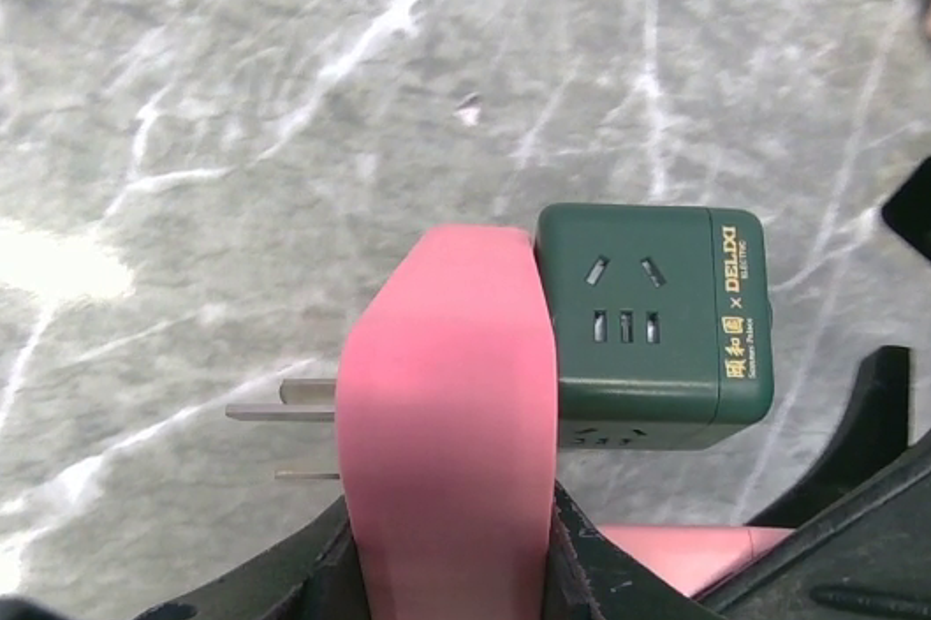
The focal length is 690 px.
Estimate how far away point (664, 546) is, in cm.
14.8
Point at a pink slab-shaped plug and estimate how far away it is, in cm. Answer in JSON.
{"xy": [447, 398], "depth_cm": 9.7}
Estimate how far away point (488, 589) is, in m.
0.118
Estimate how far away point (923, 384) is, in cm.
38.7
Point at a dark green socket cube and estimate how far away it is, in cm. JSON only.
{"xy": [659, 305], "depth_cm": 16.5}
